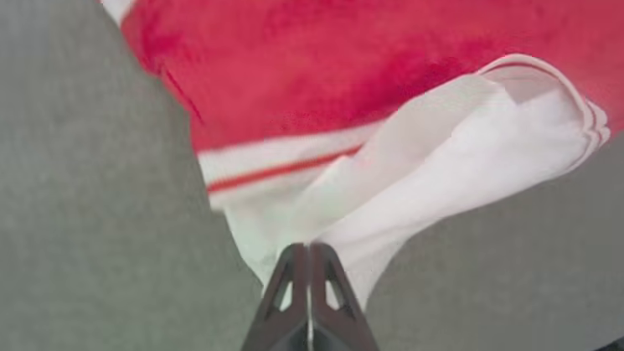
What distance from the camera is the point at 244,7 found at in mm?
161

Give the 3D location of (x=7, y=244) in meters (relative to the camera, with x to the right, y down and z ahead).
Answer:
(-0.117, 0.027, 0.156)

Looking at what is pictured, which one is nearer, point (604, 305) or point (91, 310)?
point (91, 310)

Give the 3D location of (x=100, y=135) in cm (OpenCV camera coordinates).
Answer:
(-8.4, -1.6, 16.3)

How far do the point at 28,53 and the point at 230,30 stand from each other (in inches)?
3.17

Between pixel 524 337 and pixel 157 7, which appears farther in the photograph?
pixel 524 337

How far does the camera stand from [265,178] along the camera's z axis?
163 mm

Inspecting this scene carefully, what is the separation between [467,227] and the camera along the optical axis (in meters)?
0.20

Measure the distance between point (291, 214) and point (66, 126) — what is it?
0.10m

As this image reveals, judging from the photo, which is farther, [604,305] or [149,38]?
[604,305]

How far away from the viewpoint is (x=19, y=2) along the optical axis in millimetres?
162

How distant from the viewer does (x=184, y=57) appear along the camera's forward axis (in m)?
0.16

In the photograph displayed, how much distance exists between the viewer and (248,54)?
0.533 ft

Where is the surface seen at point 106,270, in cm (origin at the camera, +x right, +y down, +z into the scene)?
(-8.2, 3.8, 16.2)

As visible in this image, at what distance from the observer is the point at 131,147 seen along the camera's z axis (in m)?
0.17

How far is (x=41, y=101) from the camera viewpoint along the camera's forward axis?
0.16 m

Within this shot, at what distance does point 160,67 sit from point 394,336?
159 millimetres

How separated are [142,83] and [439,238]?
5.95 inches

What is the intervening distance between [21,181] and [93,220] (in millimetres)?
31

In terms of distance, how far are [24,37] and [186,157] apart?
7.8cm

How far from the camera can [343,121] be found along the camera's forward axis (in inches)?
6.76
